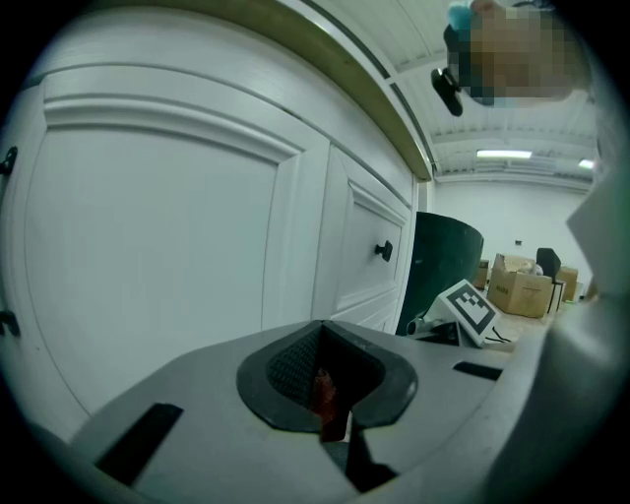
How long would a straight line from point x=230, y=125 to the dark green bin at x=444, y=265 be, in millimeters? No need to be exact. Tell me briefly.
~677 millimetres
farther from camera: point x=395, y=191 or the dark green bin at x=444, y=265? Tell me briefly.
My answer is the dark green bin at x=444, y=265.
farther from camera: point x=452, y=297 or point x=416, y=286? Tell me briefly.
My answer is point x=416, y=286.
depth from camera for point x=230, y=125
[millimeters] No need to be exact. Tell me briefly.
The camera is 72 millimetres from point x=230, y=125.
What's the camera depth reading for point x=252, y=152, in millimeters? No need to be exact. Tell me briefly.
I'd estimate 89 millimetres.
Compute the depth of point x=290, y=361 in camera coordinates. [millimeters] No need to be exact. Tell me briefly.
I'd estimate 71 millimetres.
